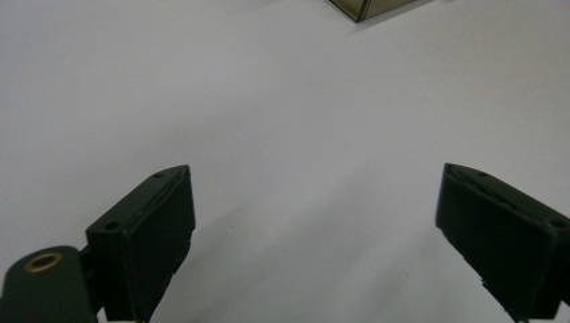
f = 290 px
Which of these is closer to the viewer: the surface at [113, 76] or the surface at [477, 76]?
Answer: That's the surface at [113, 76].
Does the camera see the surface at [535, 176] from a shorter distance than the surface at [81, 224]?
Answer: Nope.
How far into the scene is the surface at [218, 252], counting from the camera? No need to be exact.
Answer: The surface at [218, 252] sits about 11 centimeters away.
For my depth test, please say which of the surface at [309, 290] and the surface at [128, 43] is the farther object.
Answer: The surface at [128, 43] is the more distant one.
